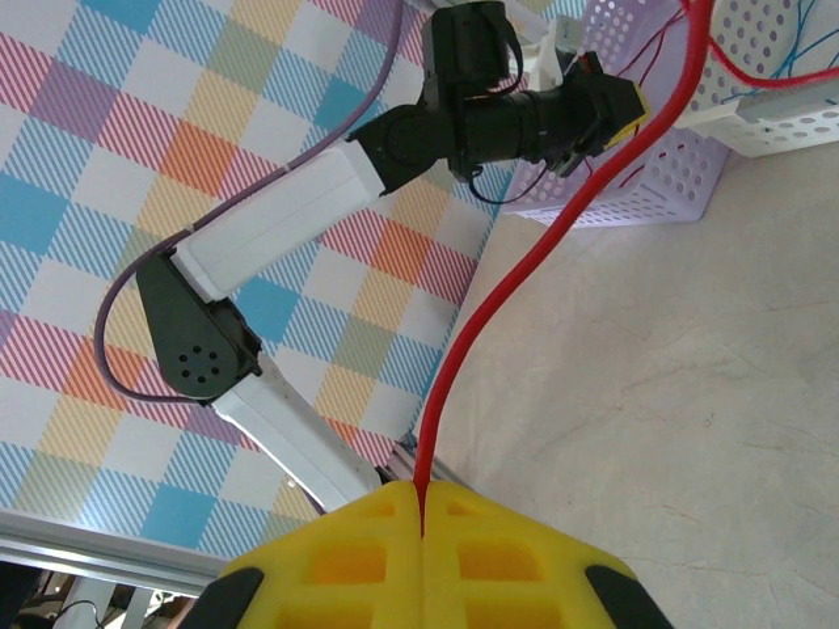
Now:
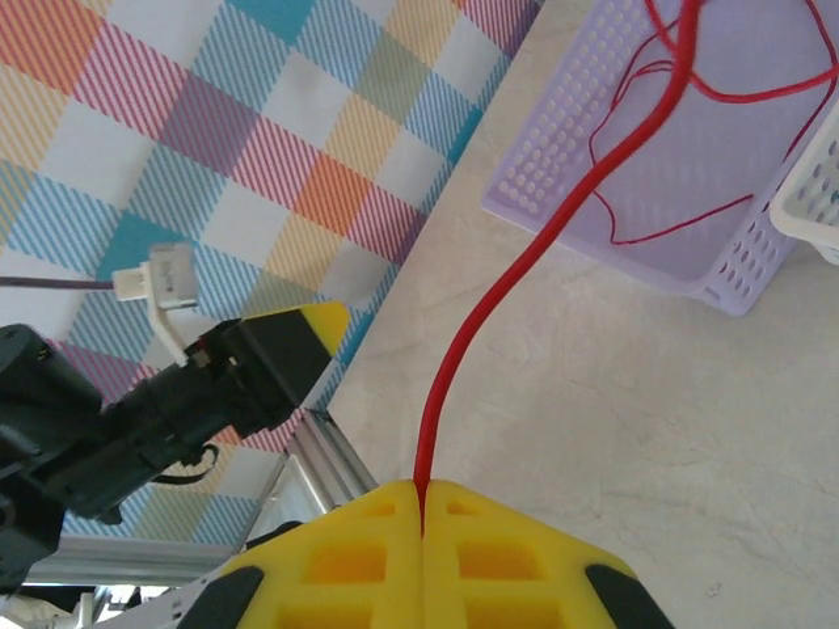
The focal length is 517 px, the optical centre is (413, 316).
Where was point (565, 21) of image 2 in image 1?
hidden
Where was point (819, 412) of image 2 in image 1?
[761, 257]
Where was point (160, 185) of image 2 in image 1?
hidden
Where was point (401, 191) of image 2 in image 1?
[459, 246]
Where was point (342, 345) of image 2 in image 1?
[423, 380]
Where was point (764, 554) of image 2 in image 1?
[740, 375]
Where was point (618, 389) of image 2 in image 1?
[624, 311]
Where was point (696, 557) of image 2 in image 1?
[694, 402]
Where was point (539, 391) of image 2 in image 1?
[569, 340]
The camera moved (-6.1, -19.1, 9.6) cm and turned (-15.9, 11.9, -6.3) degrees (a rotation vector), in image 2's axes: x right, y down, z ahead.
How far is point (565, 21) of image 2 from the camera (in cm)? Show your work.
Same point in image 1: hidden, so can't triangulate
Estimated depth ≈ 63.7 cm
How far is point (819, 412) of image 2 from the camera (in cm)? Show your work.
Same point in image 1: (761, 257)
Lens distortion: small
Corrected for the turn = (761, 257) rotated by (15.9, -11.9, 6.3) degrees = (649, 151)
Disparity in y = 151 − 412 = -261 px
Pixels from centre = 151 − 316 = -165 px
Depth = (focal length × move down − pixels from centre × move ahead) / disparity = (517 × (-19.1) − (-165) × 9.6) / (-261) = (-9874.7 − (-1584)) / (-261) = -8290.7 / (-261) = 31.8 cm
